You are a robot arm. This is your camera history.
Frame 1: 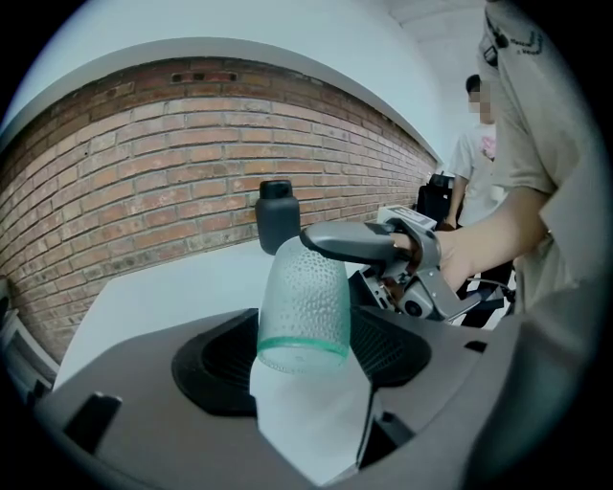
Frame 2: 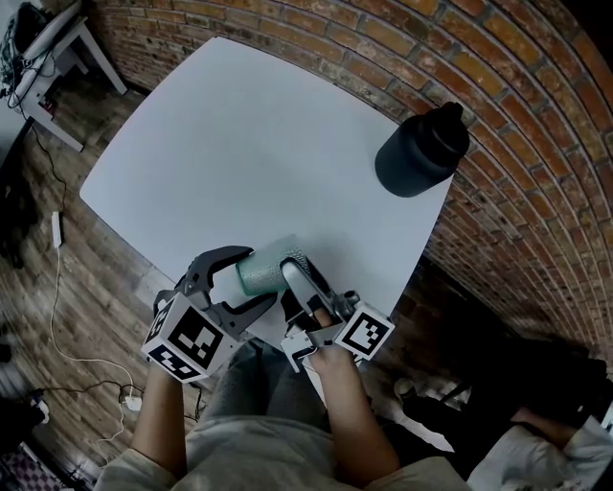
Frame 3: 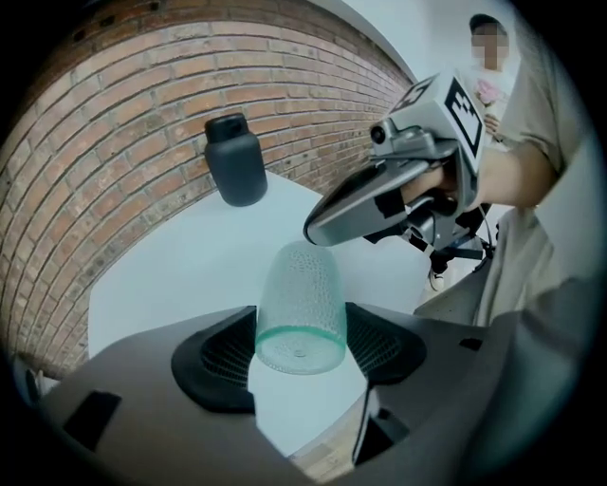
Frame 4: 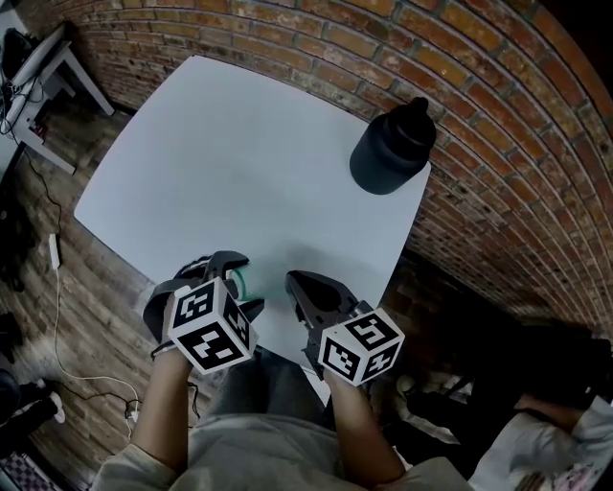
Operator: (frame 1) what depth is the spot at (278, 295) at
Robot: 8.6 centimetres
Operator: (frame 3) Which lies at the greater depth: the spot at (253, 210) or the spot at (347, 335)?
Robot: the spot at (253, 210)
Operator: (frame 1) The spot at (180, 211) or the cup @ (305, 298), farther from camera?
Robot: the spot at (180, 211)
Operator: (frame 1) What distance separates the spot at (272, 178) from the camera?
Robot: 51.7 centimetres
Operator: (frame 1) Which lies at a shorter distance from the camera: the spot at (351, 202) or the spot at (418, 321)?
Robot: the spot at (418, 321)
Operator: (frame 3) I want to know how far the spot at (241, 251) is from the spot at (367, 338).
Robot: 26.3 centimetres
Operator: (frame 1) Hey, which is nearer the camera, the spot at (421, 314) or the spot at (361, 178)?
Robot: the spot at (421, 314)
